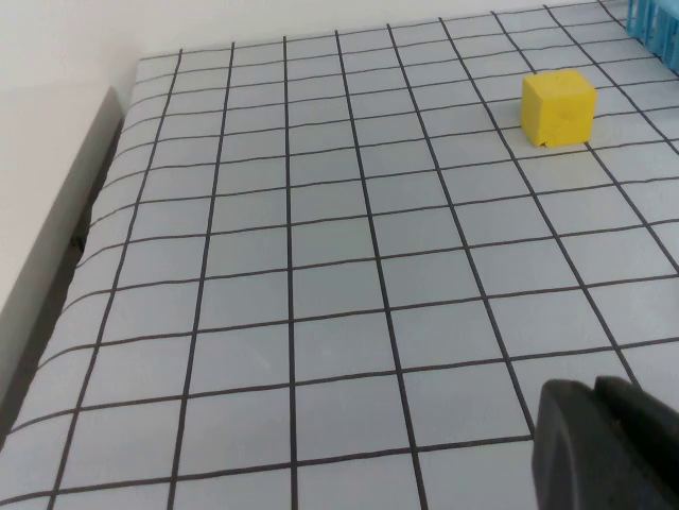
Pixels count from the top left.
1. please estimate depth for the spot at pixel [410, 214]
40.2 cm
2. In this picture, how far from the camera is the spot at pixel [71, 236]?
51.1 cm
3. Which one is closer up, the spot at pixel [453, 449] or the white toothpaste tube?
I don't see the white toothpaste tube anywhere in the frame.
